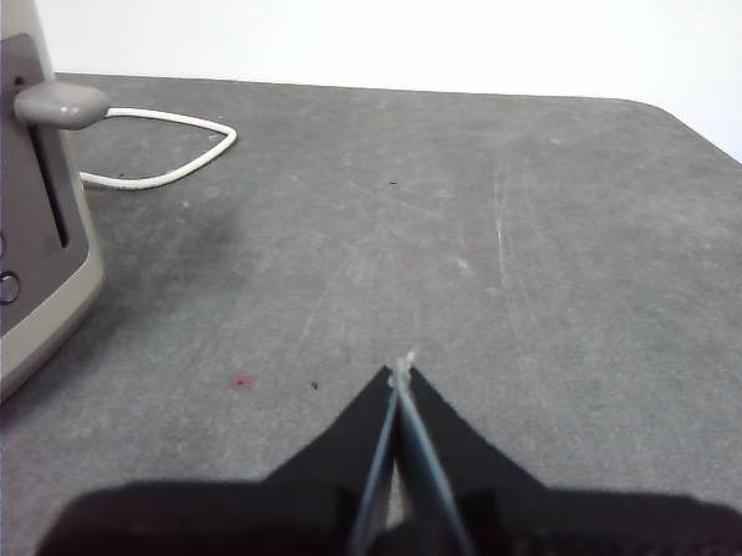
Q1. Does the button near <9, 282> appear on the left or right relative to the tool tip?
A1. left

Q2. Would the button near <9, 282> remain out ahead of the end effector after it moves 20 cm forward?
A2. No.

